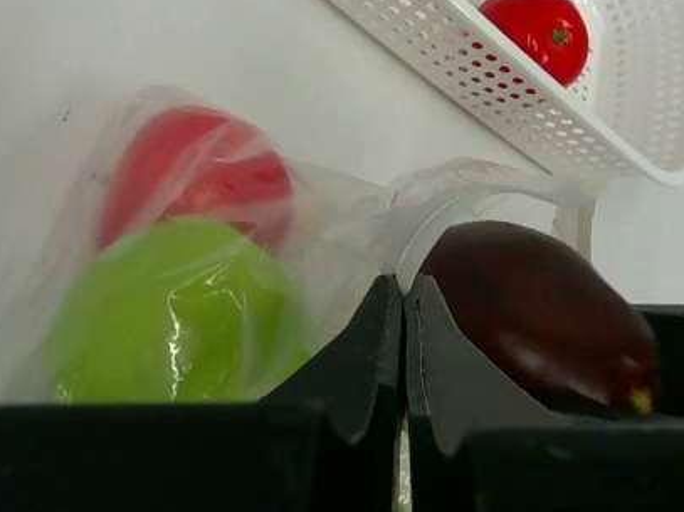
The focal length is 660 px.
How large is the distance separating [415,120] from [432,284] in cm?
28.7

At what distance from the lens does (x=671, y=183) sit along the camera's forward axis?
0.415 m

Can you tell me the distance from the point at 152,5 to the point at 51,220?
11.8 cm

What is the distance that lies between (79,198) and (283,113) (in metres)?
0.116

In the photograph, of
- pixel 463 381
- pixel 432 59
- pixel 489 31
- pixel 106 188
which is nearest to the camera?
pixel 463 381

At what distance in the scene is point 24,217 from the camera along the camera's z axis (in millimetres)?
274

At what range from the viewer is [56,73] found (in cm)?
29.0

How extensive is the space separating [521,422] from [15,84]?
10.74 inches

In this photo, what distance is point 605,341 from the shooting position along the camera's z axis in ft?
0.553

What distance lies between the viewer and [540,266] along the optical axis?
18.1cm

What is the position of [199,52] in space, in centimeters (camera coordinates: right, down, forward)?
(-7.2, -10.2, 33.0)

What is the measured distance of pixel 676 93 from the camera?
1.596 ft

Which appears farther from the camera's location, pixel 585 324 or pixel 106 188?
pixel 106 188

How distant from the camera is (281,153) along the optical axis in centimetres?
34.6

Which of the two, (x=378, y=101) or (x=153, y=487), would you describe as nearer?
(x=153, y=487)

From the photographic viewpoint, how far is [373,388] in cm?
8.6

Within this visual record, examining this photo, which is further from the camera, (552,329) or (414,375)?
(552,329)

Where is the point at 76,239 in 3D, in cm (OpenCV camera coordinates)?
(-11.0, -0.7, 28.4)

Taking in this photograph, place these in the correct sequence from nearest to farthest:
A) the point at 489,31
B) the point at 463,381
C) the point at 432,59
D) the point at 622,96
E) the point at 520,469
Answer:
1. the point at 520,469
2. the point at 463,381
3. the point at 489,31
4. the point at 432,59
5. the point at 622,96

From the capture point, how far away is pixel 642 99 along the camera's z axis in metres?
0.504

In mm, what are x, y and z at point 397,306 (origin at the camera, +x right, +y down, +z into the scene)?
(11, 9, 124)

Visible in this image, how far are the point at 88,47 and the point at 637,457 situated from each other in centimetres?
31.4

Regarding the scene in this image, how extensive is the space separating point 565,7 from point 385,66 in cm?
12.0
